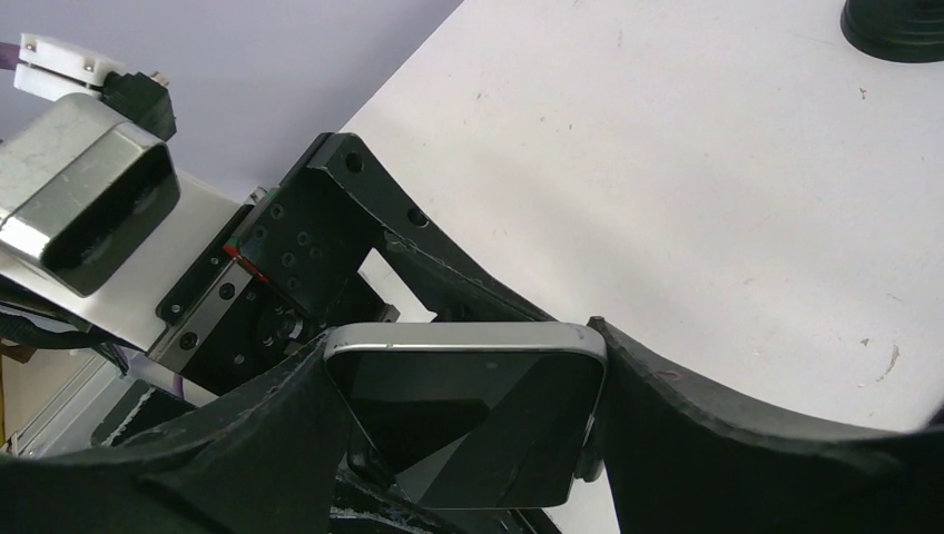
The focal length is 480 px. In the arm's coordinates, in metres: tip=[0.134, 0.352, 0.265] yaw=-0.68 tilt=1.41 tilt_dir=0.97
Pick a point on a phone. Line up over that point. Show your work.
Phone: pixel (470, 395)
Spot straight below the gripper: (607, 442)
Gap right in the image ≈ 0.011 m, after correcting for the viewing angle (in raw pixels, the point is left of the landing spot)
Gap up in the image ≈ -0.027 m, after correcting for the viewing angle (in raw pixels, the point is above the landing spot)
Image right, in the arm's axes = (cos(yaw), sin(yaw)) = (cos(-0.68), sin(-0.68)) = (0.778, -0.629)
Image up, in the arm's axes = (-sin(yaw), cos(yaw)) = (0.629, 0.778)
Move = gap right * image right + gap up * image up = 0.011 * (0.778, -0.629) + (-0.027) * (0.629, 0.778) = (-0.008, -0.028) m
Goal = tip + move = (0.134, 0.352) + (-0.008, -0.028) = (0.126, 0.324) m
Distance to move = sqrt((-0.008)^2 + (-0.028)^2) = 0.029 m
Lined up to begin with (within 0.02 m)? 0.029 >= 0.02, so no
